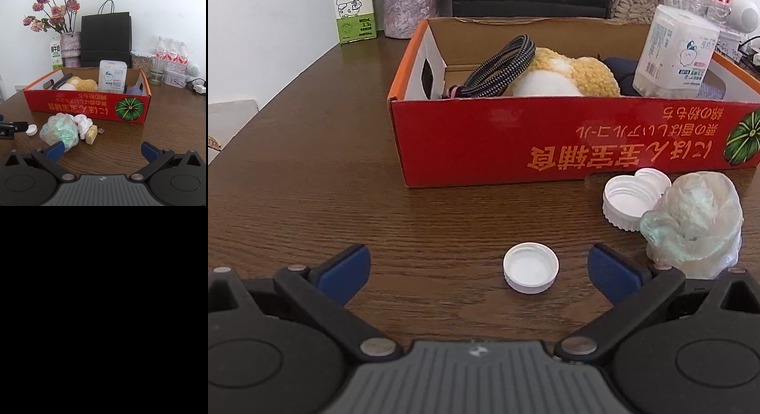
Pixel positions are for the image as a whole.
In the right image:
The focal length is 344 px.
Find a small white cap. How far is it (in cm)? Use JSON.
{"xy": [531, 267], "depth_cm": 17.8}
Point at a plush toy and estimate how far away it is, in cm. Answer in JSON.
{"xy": [565, 75], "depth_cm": 27.5}
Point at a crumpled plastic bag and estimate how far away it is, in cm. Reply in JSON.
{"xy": [694, 223], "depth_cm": 14.6}
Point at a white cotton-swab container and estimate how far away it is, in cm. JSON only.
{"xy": [675, 57], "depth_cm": 24.1}
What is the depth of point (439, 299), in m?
0.17
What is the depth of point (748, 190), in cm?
22.8
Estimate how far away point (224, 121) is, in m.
0.81
